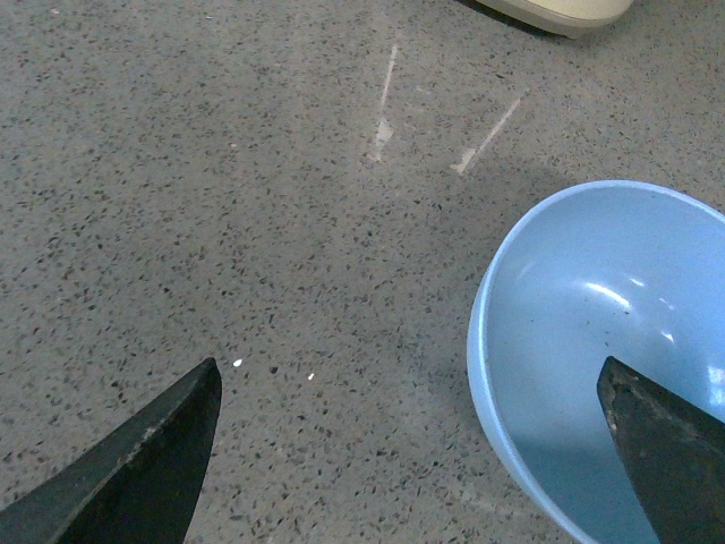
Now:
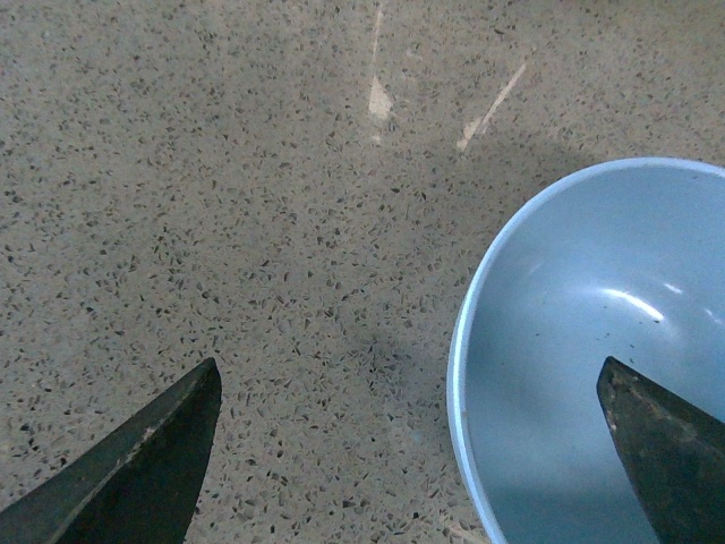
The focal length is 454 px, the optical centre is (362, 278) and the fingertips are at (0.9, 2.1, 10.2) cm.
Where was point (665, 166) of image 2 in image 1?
[631, 187]
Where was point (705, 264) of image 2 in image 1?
[662, 265]
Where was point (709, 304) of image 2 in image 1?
[666, 297]
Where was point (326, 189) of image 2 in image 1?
[361, 199]
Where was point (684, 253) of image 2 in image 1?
[647, 256]
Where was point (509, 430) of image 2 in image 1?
[511, 395]
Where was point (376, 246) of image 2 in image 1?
[402, 246]
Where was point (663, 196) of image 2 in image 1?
[630, 211]
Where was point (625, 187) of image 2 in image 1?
[601, 203]
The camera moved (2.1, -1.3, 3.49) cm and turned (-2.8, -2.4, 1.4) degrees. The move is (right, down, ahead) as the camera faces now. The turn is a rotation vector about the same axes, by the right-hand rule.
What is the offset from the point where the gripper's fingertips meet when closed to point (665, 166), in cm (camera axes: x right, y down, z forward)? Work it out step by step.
In image 1: (631, 187)
Lens distortion: small
With the camera's turn undone = (631, 187) rotated by (2.8, 2.4, -1.4) degrees = (658, 154)
Shift in y = 154 − 166 = -12 px
Pixels from centre = 154 − 278 = -124 px
Depth = (focal length × move down − pixels from centre × move ahead) ÷ shift = (454 × (-1.3) − (-124) × 3.49) ÷ (-12) = (-590.2 − (-432.76)) ÷ (-12) = -157.44 ÷ (-12) = 13.1 cm
Right of the camera ≈ 8.9 cm
Down from the camera ≈ -3.3 cm
Offset = (right, down, depth) − fingertips = (8.9, -3.3, 13.1) − (0.9, 2.1, 10.2) = (8.0, -5.4, 2.9) cm
Would closing now pinch that exact spot? no
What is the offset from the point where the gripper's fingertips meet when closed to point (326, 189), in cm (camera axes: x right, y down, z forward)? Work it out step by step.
In image 1: (361, 199)
Lens distortion: small
With the camera's turn undone = (361, 199) rotated by (2.8, 2.4, -1.4) degrees = (378, 176)
Shift in x = 378 − 326 = 52 px
Pixels from centre = 378 − 362 = 16 px
Depth = (focal length × move right − pixels from centre × move ahead) ÷ shift = (454 × 2.1 − 16 × 3.49) ÷ 52 = (953.4 − 55.84) ÷ 52 = 897.56 ÷ 52 = 17.3 cm
Right of the camera = (x − centre x) × depth ÷ focal length = (326 − 362) × 17.3 ÷ 454 = -1.4 cm
Down from the camera = (y − centre y) × depth ÷ focal length = (189 − 278) × 17.3 ÷ 454 = -3.4 cm
Offset = (right, down, depth) − fingertips = (-1.4, -3.4, 17.3) − (0.9, 2.1, 10.2) = (-2.3, -5.5, 7.1) cm
Would closing now pinch that exact spot? no
